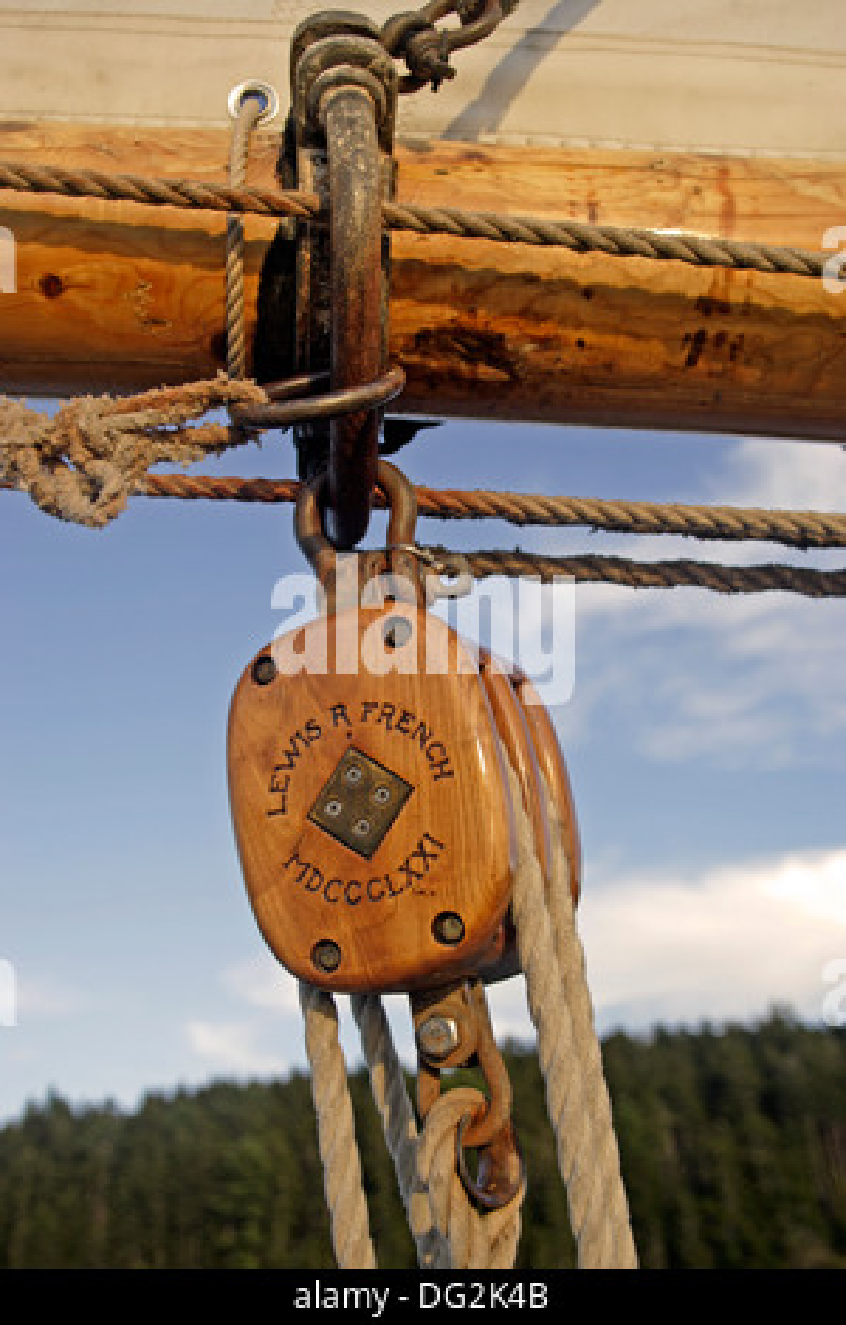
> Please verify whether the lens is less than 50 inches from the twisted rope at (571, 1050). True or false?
True
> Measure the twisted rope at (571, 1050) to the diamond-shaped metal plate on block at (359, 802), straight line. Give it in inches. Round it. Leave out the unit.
6
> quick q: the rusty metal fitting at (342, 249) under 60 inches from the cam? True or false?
True
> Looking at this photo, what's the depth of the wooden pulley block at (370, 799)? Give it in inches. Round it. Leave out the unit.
40
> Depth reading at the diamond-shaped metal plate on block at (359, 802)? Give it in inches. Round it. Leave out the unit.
40
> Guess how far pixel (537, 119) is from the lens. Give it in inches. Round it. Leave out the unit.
54
